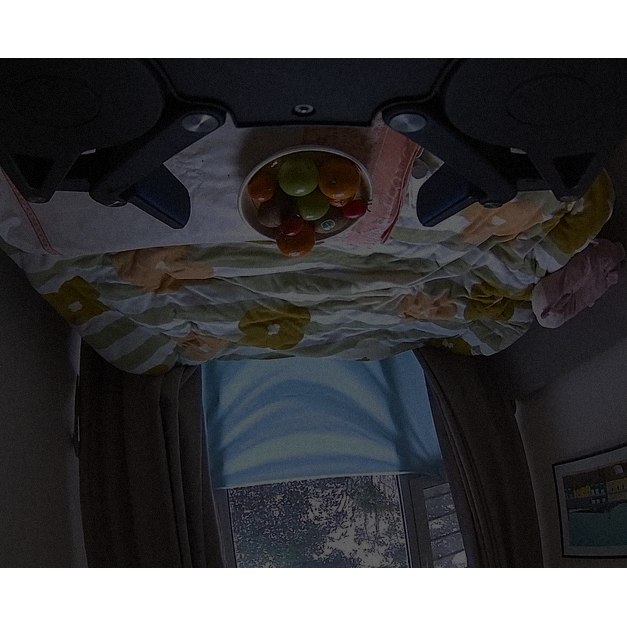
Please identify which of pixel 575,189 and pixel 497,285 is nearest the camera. Pixel 575,189
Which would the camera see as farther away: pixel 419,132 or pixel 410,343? Pixel 410,343
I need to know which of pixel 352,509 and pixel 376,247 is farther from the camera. Pixel 352,509
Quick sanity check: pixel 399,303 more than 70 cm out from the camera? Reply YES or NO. YES
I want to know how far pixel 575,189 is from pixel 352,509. Around 176.8 cm
